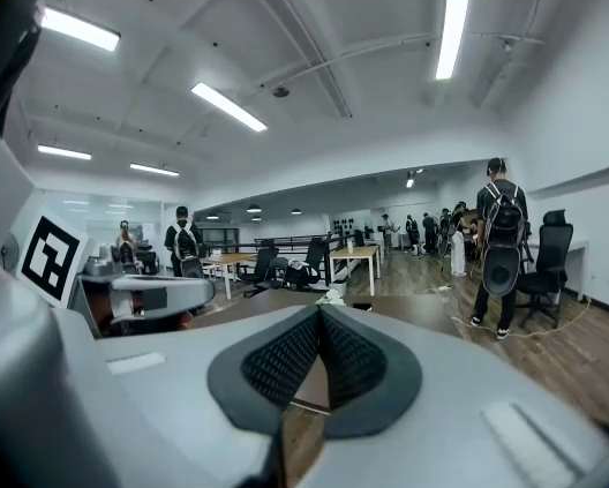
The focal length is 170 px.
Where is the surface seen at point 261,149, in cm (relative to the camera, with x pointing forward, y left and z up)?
(405.4, 115.4, 239.6)

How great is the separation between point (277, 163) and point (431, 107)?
3578mm

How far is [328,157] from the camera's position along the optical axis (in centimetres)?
333.1

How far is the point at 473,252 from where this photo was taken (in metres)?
3.533

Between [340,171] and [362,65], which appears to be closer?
[362,65]

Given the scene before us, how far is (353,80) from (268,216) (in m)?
5.029

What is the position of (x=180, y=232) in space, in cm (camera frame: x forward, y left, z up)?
(265.7, 209.1, 14.5)

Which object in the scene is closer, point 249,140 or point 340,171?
point 340,171

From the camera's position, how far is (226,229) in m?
6.369

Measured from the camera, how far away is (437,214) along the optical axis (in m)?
4.710

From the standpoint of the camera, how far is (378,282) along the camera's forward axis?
12.309ft

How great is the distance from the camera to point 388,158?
9.178ft

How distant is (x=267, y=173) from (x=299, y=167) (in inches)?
35.71

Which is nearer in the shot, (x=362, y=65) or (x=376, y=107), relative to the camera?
(x=362, y=65)

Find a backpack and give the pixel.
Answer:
(497, 241)

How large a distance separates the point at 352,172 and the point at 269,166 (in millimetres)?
2068

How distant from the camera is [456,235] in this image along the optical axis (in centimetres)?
296.8

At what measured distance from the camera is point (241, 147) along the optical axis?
433.1cm
